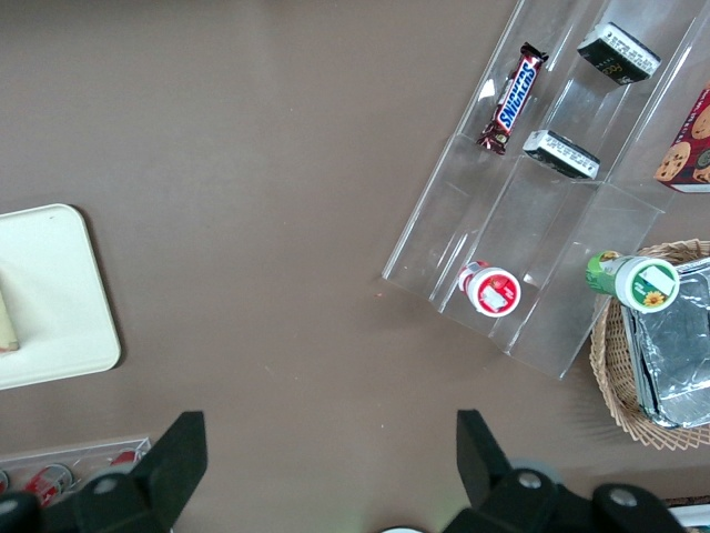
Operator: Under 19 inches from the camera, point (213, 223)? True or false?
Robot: false
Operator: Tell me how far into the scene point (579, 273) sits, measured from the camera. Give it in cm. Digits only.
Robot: 49.6
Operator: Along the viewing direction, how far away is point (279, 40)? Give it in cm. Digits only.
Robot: 57.6
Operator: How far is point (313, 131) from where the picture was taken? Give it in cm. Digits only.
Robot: 59.4
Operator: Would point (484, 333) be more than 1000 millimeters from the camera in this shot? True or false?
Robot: false
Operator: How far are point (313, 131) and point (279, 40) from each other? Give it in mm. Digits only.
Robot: 121
